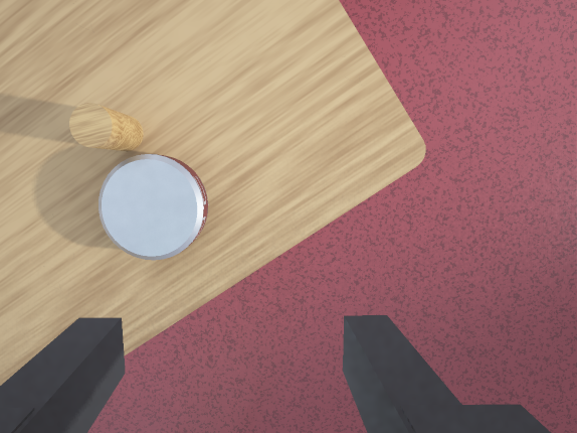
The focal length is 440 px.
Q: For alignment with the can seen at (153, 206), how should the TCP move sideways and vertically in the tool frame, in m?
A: left: 0.075m / up: 0.023m
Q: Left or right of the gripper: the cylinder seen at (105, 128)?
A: left
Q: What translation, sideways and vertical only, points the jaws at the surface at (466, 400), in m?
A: right: 0.198m / down: 0.155m
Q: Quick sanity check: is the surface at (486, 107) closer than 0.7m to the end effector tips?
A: yes
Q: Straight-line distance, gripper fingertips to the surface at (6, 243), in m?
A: 0.334m
